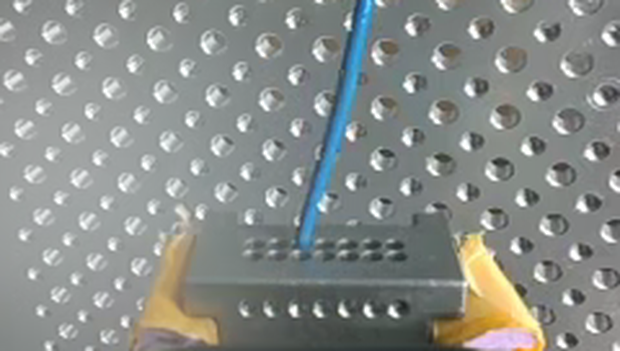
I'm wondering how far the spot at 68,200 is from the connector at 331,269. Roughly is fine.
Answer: 230 mm
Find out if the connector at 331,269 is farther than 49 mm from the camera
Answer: yep
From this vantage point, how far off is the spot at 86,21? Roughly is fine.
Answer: 275 mm
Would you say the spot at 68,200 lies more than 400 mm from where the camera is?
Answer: nope
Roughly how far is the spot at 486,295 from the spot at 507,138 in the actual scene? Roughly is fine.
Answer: 153 mm
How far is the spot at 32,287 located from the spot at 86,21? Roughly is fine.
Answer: 132 mm
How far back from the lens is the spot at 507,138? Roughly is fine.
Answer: 262 mm
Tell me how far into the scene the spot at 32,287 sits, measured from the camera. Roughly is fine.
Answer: 345 mm
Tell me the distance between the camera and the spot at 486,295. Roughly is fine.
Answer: 117 mm
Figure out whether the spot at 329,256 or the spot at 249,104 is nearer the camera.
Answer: the spot at 329,256
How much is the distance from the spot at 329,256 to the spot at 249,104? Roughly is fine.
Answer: 165 mm
